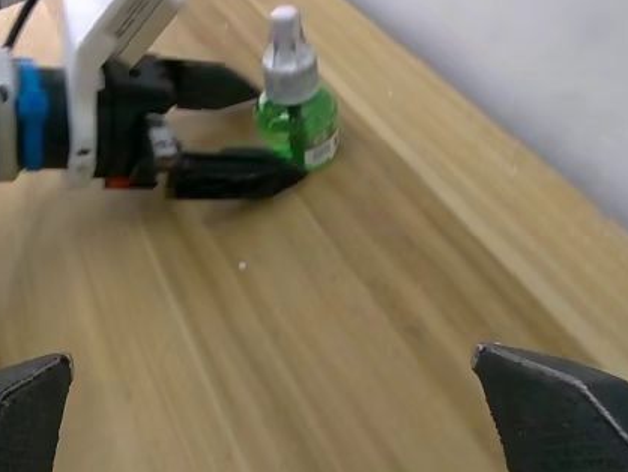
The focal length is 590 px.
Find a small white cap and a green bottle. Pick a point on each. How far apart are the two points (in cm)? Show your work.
Small white cap: pixel (290, 60), depth ≈ 28.3 cm
Green bottle: pixel (296, 113), depth ≈ 30.3 cm
Difference in the image plane ≈ 2.0 cm
Depth difference = 30.3 − 28.3 = 2.0 cm
Total distance = √(difference in the image plane² + depth difference²) = √(2.0² + 2.0²) = 2.8 cm
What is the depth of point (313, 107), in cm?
30.3
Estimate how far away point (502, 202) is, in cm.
28.6
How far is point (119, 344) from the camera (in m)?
0.289
